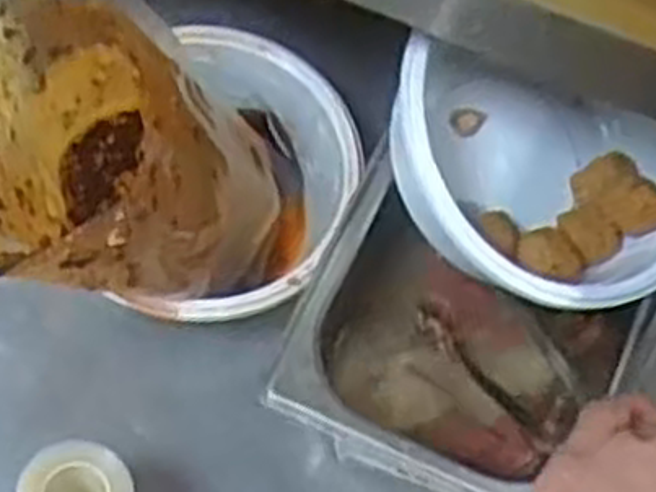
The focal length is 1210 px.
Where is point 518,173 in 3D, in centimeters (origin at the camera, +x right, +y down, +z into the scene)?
(9.7, -3.6, 64.9)

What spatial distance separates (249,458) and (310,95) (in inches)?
8.01

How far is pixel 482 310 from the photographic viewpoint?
677 millimetres

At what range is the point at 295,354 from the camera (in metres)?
0.572

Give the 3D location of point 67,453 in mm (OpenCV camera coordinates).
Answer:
(-119, 94, 540)

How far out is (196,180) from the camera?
1.844 feet

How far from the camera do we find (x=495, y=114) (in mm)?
649

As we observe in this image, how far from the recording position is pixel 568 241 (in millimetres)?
626

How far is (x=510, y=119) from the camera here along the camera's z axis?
652mm

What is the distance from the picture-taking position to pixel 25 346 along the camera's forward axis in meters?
0.657

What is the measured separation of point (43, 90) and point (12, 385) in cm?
15.9

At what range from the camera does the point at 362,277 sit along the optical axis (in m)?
0.679

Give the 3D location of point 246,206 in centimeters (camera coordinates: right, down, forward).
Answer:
(-4.3, -2.1, 64.3)

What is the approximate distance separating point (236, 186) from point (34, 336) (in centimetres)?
14.2

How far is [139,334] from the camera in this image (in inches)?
26.22
